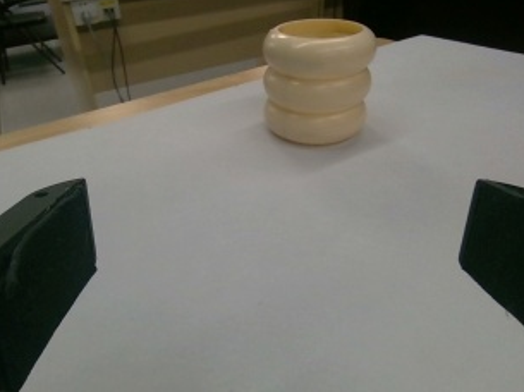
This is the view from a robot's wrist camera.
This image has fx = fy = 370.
**Give your best guess for how wide the cup at pixel column 320, row 81 is. I need it in cm. Leave out the unit.**
10

**How far does the camera sit from the cup at pixel column 320, row 81 (cm)? Leave out the unit.**
33

